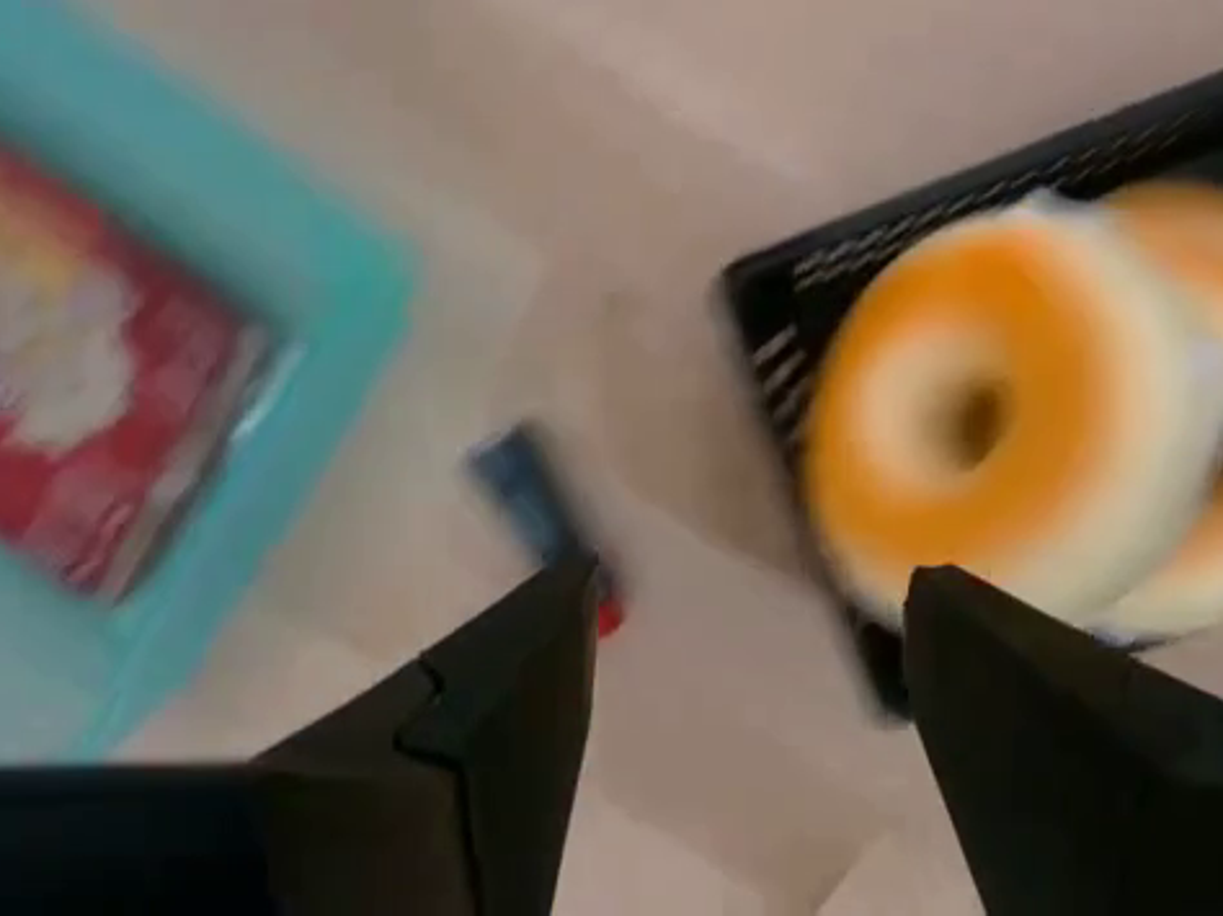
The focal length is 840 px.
| grip width for the glazed bagel at (1023,408) (cm) | 8 |
| the glazed bagel at (1023,408) z-depth (cm) | 16 |
